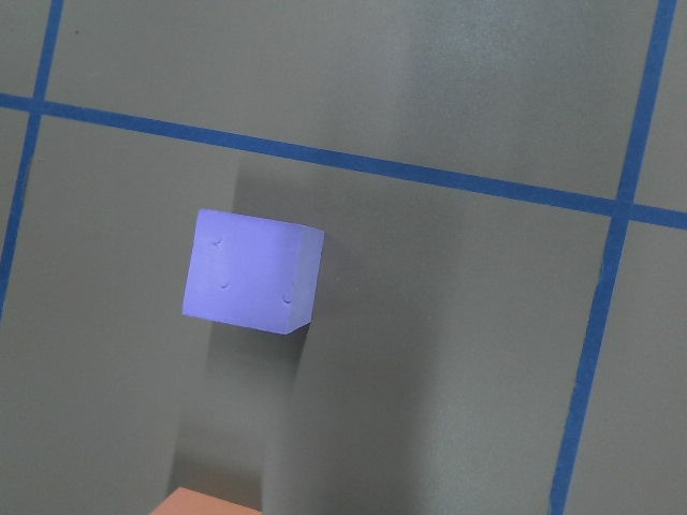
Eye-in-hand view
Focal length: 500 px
Looking at the picture, what's the actual width of the purple block at (253, 268)? (in m) Round it. Answer in a sentence. Answer: In reality, the purple block at (253, 268) is 0.08 metres wide.
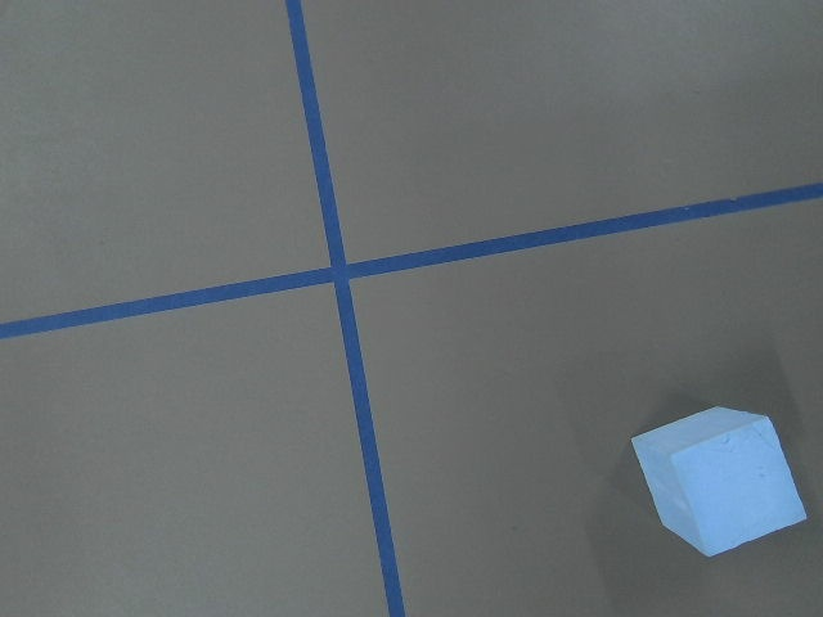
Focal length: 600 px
Looking at the picture, what's the actual width of the blue block at (715, 469)? (in m) Round it. Answer in a sentence. Answer: In reality, the blue block at (715, 469) is 0.08 metres wide.
